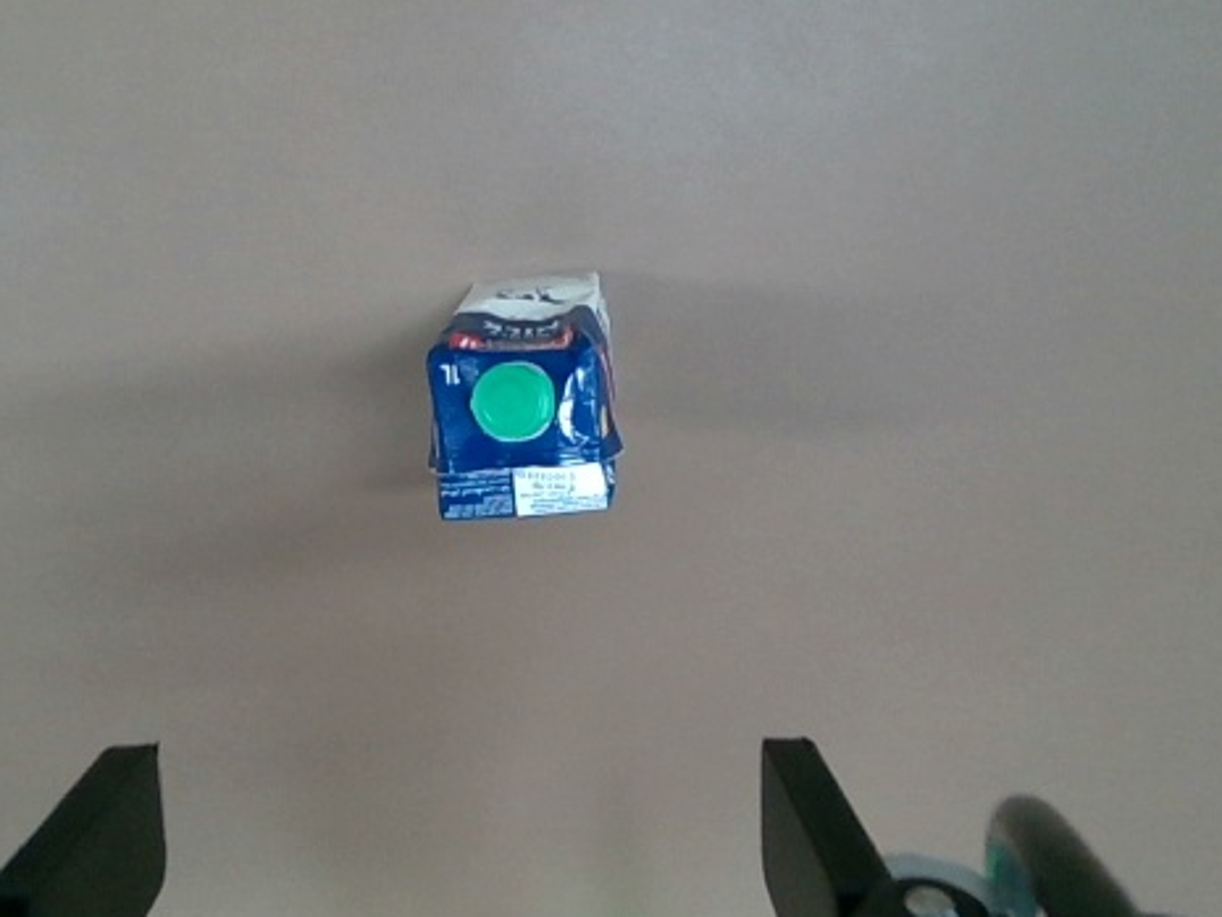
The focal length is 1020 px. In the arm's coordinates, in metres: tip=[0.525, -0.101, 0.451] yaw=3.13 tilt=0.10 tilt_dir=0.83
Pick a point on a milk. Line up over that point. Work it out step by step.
Milk: pixel (524, 424)
Spot straight below the gripper: (536, 420)
Gap right in the image ≈ -0.005 m
Gap up in the image ≈ -0.001 m
Image right, in the arm's axes = (cos(yaw), sin(yaw)) = (cos(3.13), sin(3.13)) = (-1.000, 0.012)
Image up, in the arm's axes = (-sin(yaw), cos(yaw)) = (-0.012, -1.000)
Move = gap right × image right + gap up × image up = -0.005 × (-1.000, 0.012) + (-0.001) × (-0.012, -1.000) = (0.005, 0.001) m
New position = tip + move = (0.525, -0.101) + (0.005, 0.001) = (0.530, -0.100) m
Distance to move = √(0.005² + 0.001²) = 0.005 m
Lined up before moving (within 0.02 m)? 0.005 < 0.02, so yes
